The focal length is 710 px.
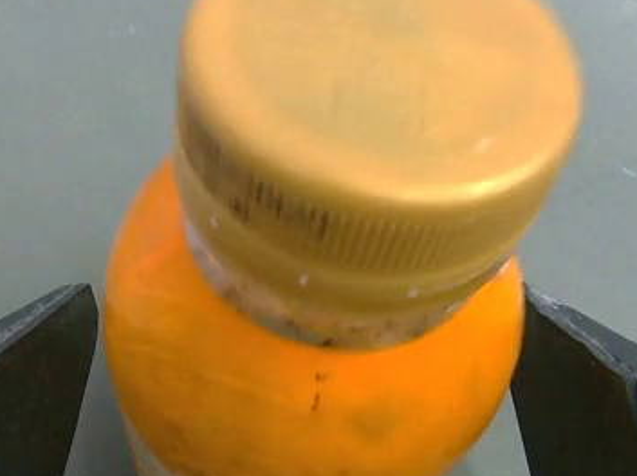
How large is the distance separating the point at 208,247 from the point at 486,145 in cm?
3.3

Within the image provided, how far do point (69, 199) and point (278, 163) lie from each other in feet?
0.463

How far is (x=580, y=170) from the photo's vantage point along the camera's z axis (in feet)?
0.741

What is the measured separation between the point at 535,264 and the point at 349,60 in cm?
15.0

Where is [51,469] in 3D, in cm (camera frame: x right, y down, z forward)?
(-4.8, 4.2, 12.6)

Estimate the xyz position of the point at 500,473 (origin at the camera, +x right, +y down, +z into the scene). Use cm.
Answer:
(4.3, 5.5, 16.9)

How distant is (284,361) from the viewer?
0.088 metres

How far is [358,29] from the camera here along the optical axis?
7.0cm

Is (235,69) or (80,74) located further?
(80,74)

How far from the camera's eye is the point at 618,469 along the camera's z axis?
0.321 feet

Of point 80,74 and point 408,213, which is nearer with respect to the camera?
point 408,213

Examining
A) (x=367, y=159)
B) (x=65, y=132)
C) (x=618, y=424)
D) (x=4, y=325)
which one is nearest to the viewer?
(x=367, y=159)

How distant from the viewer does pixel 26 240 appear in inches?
7.07

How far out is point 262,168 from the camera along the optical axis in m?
0.063

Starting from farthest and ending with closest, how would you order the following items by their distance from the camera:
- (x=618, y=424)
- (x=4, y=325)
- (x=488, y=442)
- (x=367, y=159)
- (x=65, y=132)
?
(x=65, y=132), (x=488, y=442), (x=4, y=325), (x=618, y=424), (x=367, y=159)

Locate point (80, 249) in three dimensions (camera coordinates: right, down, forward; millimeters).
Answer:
(-62, 3, 181)

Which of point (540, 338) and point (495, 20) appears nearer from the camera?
point (495, 20)

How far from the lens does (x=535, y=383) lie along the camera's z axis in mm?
131

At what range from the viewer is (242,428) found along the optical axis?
9.1 cm

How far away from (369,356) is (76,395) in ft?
0.248

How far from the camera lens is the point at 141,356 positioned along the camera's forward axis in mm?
97

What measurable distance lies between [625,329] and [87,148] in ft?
0.518
